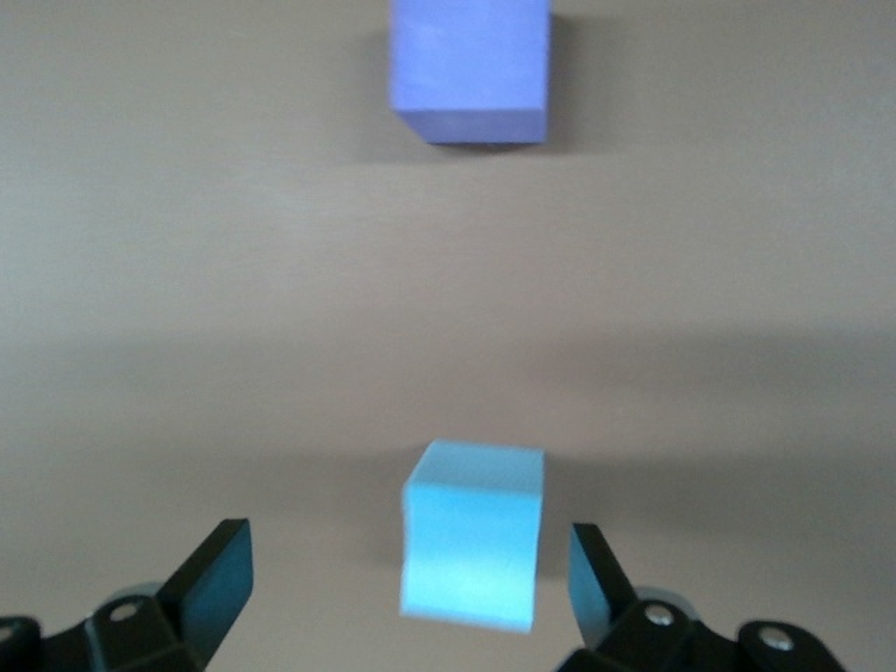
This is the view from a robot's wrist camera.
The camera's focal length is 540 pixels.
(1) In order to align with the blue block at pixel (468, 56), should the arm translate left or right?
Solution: right
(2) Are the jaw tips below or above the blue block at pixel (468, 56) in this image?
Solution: below
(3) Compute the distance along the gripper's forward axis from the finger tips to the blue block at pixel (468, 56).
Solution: 6.5 cm
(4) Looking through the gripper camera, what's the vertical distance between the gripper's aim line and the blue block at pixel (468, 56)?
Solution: 16.3 cm up
